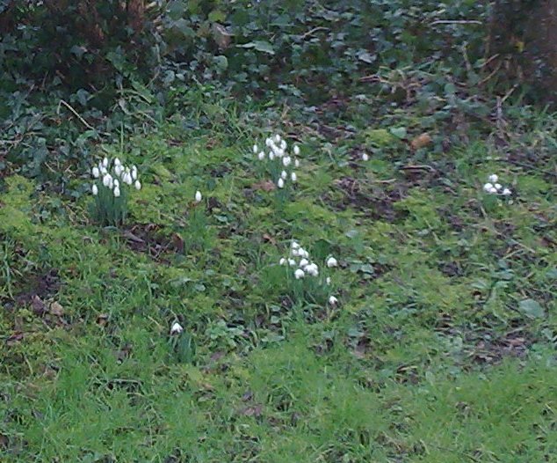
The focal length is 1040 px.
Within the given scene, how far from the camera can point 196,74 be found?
681 cm

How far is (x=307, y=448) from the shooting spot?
13.0 feet

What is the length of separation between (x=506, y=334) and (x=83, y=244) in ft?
6.77

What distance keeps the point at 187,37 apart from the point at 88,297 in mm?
2679

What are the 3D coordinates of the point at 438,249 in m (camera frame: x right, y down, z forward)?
(0.82, 0.09, 5.30)

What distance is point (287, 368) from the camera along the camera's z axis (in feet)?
14.4

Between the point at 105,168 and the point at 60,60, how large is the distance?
1.45m

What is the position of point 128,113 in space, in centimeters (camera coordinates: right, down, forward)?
(-91, -71, 628)

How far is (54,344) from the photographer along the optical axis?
14.7 ft

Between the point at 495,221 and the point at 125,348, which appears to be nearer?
the point at 125,348

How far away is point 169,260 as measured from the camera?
5090 mm

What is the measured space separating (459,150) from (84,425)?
10.2ft

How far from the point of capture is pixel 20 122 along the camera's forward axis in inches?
239

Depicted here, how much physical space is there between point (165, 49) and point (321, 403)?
3.27 metres

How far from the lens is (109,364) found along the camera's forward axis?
4.39 m

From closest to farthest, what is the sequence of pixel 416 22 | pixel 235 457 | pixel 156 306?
pixel 235 457, pixel 156 306, pixel 416 22

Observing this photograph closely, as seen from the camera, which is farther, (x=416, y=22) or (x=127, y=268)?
(x=416, y=22)

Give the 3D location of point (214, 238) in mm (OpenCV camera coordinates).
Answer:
(-321, 38, 5230)

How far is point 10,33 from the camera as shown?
658 centimetres

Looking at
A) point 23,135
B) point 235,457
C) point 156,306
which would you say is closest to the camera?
point 235,457

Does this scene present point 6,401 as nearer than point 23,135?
Yes

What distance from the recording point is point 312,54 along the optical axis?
7.21 meters

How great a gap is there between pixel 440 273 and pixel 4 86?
299 centimetres
